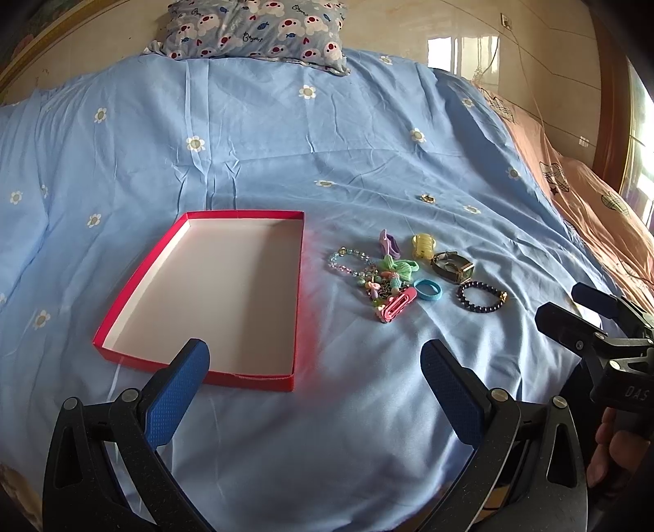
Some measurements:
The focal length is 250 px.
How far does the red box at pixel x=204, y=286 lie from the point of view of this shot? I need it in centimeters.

28.9 centimetres

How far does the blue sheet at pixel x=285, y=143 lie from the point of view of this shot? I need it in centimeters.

56.5 centimetres

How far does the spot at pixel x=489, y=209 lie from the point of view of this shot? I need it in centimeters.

49.8 centimetres

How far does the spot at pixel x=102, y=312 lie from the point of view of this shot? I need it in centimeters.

23.9 centimetres

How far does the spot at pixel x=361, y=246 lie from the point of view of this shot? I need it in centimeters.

35.9 centimetres

